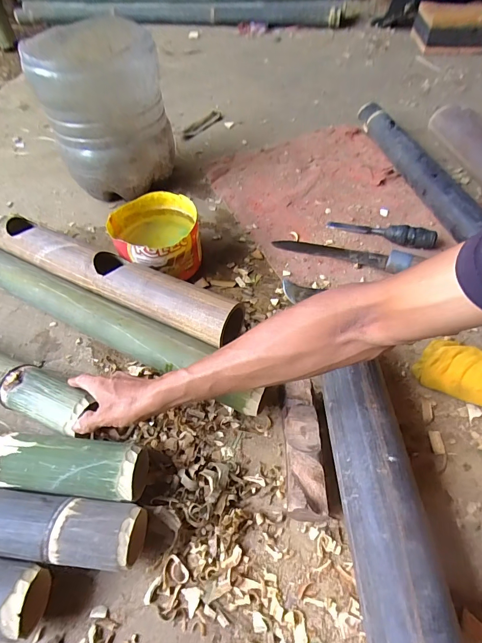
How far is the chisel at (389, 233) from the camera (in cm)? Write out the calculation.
Edges: (328, 223), (437, 241)
Actual span ≈ 21.5 cm
Apparent span = √((437 - 328)² + (241 - 223)²) = 110 px
Focal length ≈ 360 px
Depth = focal length · actual span / apparent span = 360 · 21.5 / 110 = 70.4 cm
